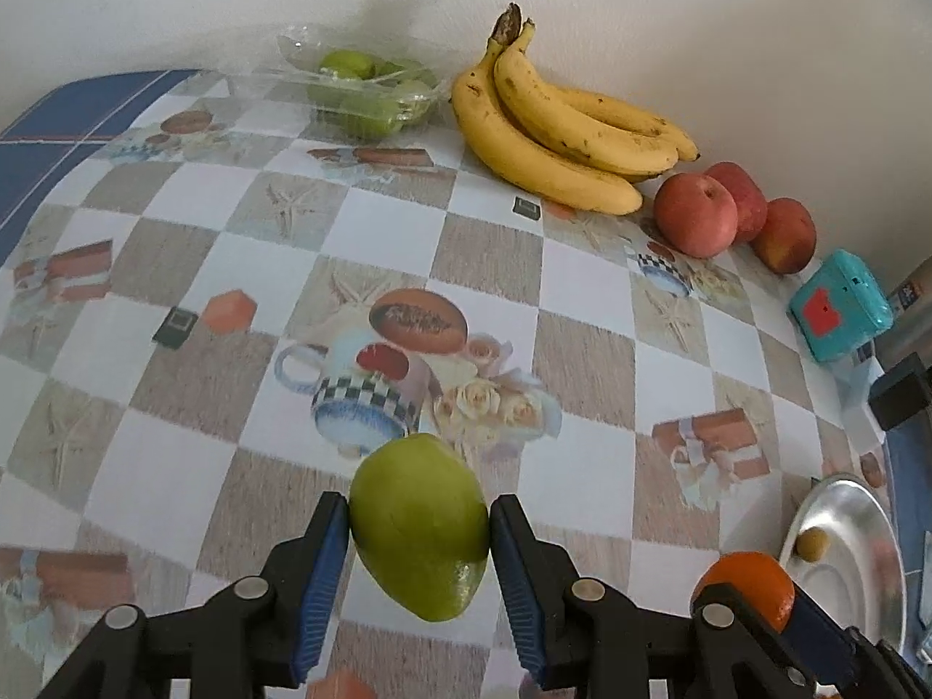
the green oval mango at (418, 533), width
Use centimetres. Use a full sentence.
The physical width of the green oval mango at (418, 533) comes out to 3.7 cm.
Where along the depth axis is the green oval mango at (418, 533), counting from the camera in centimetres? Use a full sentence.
The camera sees the green oval mango at (418, 533) at a depth of 10.6 cm.
